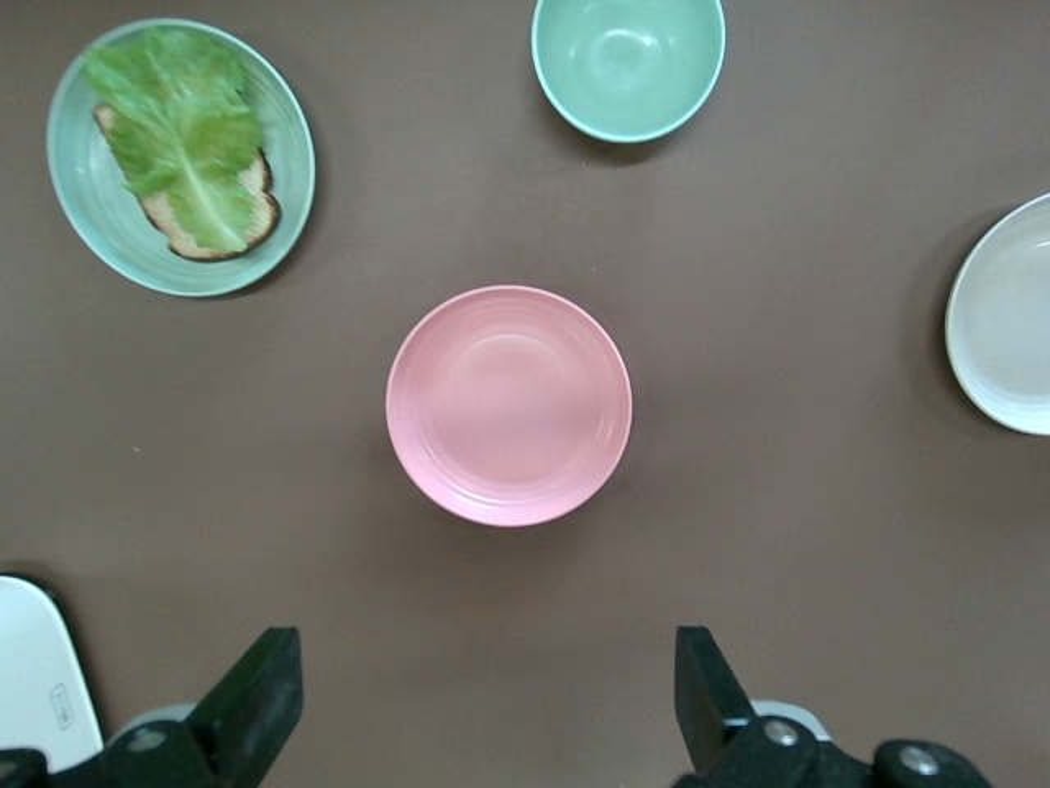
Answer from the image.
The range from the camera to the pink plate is 53.4cm.
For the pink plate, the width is 19.8cm.
